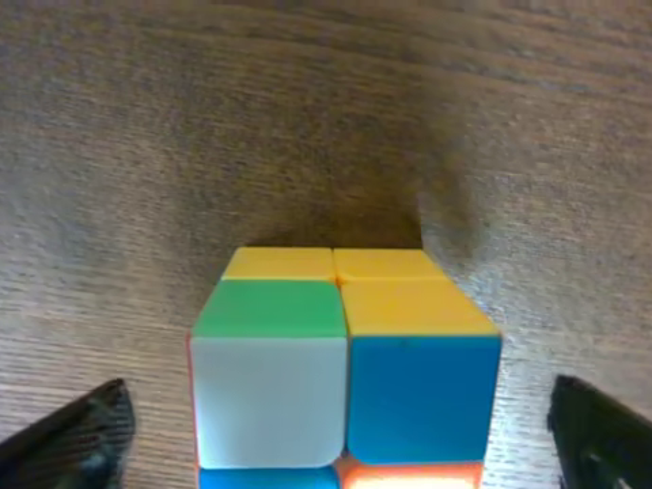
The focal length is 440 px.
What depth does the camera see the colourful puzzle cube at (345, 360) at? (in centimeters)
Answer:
Around 6.9 centimeters.
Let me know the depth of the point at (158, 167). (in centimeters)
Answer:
Approximately 11.0 centimeters.
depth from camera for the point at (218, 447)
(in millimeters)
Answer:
Its depth is about 72 millimeters.
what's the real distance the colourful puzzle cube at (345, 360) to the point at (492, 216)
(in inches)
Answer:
Around 2.7 inches.
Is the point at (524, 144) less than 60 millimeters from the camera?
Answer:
no
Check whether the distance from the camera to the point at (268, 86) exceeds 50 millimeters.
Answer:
yes
